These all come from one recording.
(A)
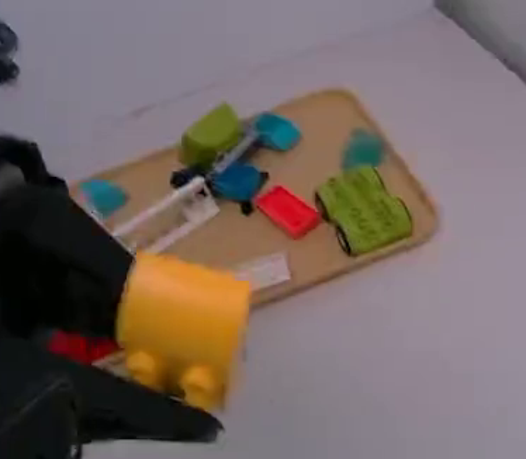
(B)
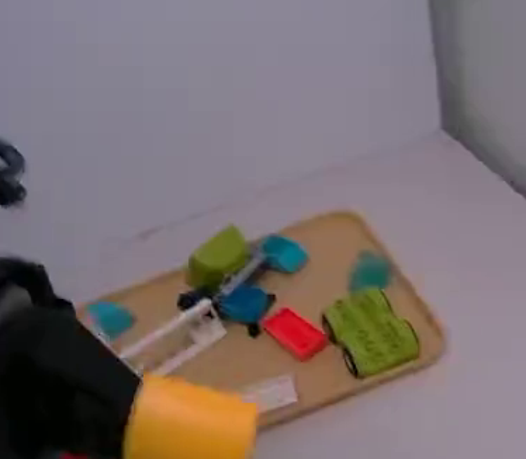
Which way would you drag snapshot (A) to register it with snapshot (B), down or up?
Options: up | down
down

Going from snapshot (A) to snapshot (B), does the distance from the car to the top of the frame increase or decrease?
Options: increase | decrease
increase

